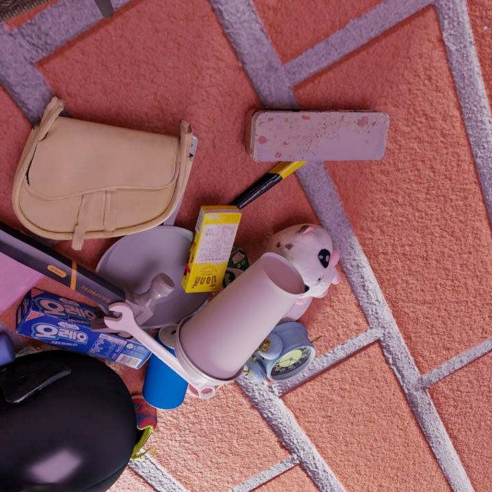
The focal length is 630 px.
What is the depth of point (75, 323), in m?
1.001
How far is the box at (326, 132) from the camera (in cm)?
93.2
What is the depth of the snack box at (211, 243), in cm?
97.3
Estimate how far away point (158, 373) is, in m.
1.071
